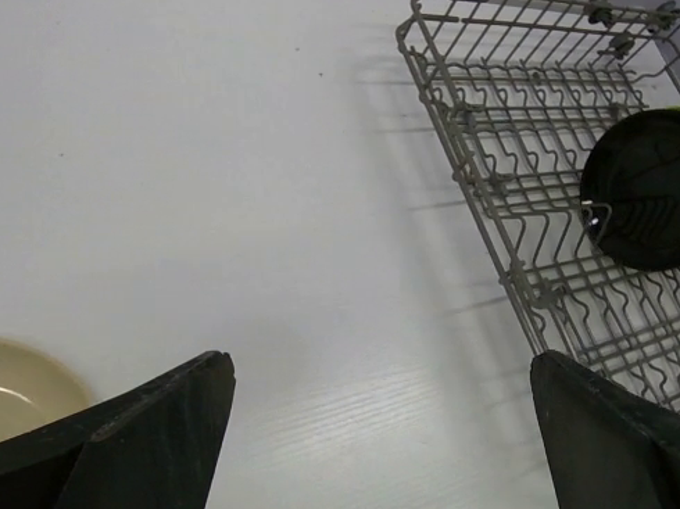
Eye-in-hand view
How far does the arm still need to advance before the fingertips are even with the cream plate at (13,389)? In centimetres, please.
Close to 7.6 cm.
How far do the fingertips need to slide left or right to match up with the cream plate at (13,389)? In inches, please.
From here, 8.7 in left.
